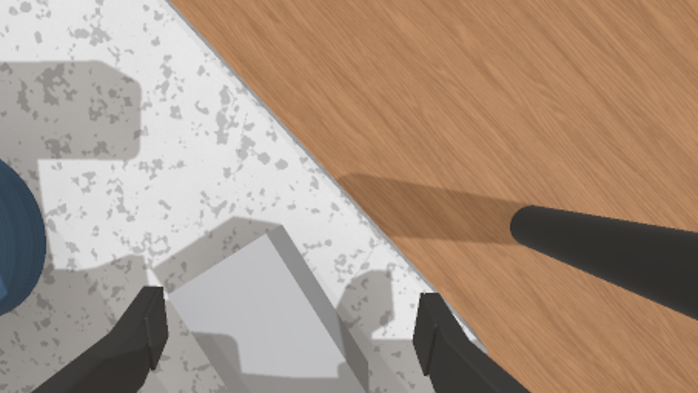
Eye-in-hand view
Do I correct left or right to get aligned with the spot at <165, 122>?

left

How far sideways must you move the gripper to be aligned with the spot at <6, 87>? Round it. Don't use digits.

left: ten centimetres

Looking at the gripper, is the spot at <353, 338> off to its left or its right?

right

How far above or below the gripper's pointing line does the spot at <165, 122> sit in the in-hand camera? Round it. Don't use digits.

up: five centimetres

